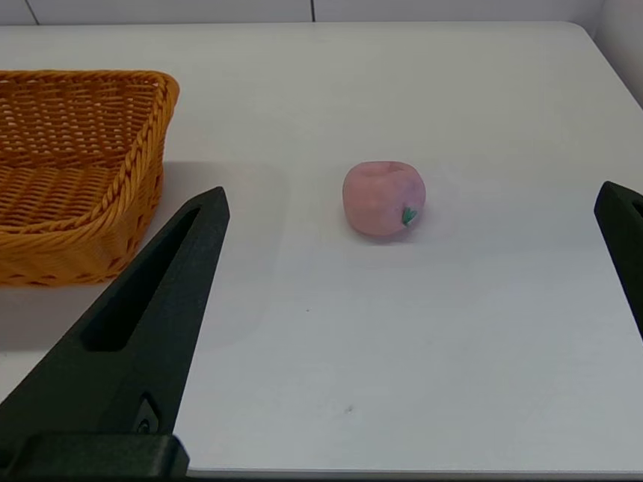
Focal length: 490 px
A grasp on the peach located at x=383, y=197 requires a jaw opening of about 0.064 meters.
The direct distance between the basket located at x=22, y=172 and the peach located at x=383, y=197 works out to 0.351 meters.
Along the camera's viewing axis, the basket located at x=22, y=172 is 0.452 meters out.
